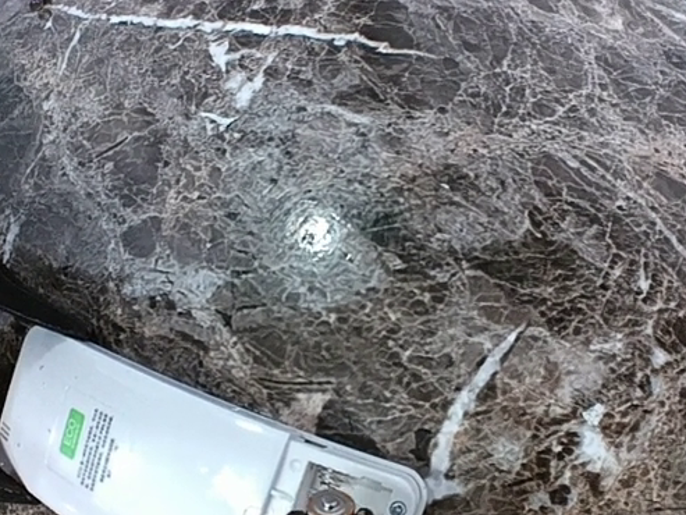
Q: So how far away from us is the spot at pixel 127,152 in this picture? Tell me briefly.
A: Roughly 17.4 centimetres from the viewpoint.
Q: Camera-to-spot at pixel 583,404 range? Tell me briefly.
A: Its depth is about 11.0 centimetres.
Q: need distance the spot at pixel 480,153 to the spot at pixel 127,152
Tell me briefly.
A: ~13.2 centimetres
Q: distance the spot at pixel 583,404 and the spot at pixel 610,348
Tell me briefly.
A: Looks like 1.7 centimetres.
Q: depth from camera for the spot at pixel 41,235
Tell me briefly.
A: Depth: 17.2 centimetres.
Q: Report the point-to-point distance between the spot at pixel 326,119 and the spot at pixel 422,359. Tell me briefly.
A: They're about 8.5 centimetres apart.
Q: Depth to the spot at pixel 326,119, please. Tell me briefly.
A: It's 15.6 centimetres away.
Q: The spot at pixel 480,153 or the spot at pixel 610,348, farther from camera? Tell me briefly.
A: The spot at pixel 480,153 is deeper.
